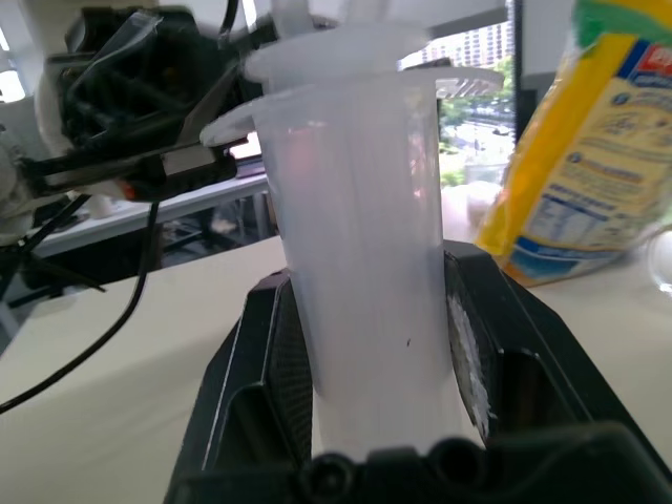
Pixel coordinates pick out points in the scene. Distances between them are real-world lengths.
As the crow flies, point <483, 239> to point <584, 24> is 6.9 in.
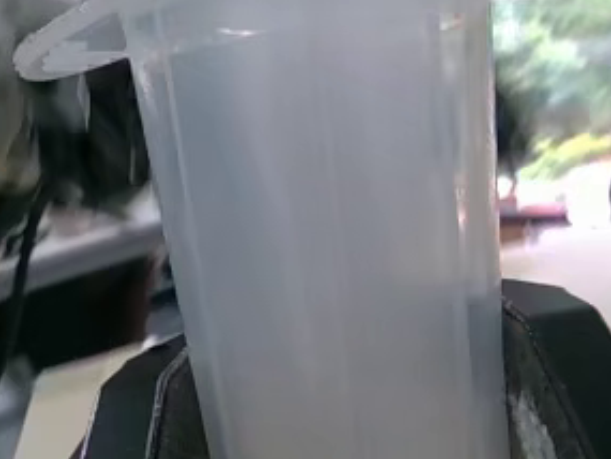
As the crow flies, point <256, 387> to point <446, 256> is 0.9 in.
